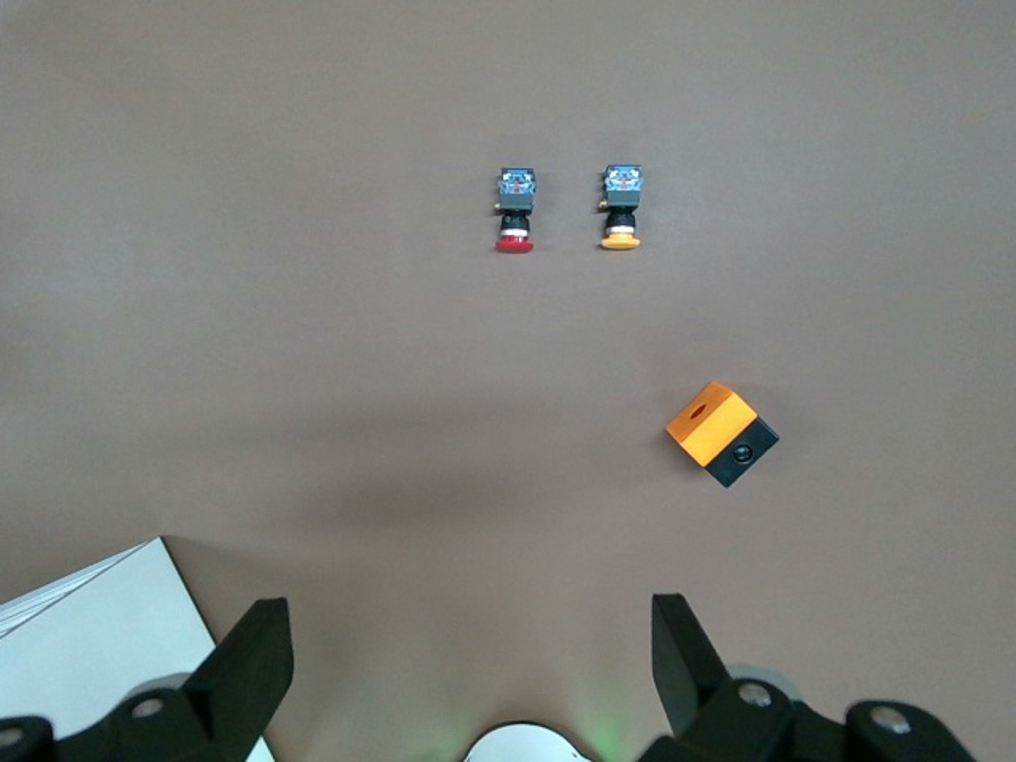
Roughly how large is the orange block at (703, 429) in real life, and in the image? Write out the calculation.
Physical size ≈ 7.2 cm
Opposite edges: (684, 449), (738, 395)
Size in the image = √((738 − 684)² + (449 − 395)²) = 76 px
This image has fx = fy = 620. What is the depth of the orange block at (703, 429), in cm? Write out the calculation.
Distance = focal length × physical size ÷ size in the image = 620 × 7.2 ÷ 76 = 58.7 cm
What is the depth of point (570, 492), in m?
0.681
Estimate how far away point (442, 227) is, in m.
0.641
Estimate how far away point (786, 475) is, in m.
0.667
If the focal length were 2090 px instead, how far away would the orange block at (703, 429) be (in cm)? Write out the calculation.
Distance = focal length × physical size ÷ size in the image = 2090 × 7.2 ÷ 76 = 198.0 cm
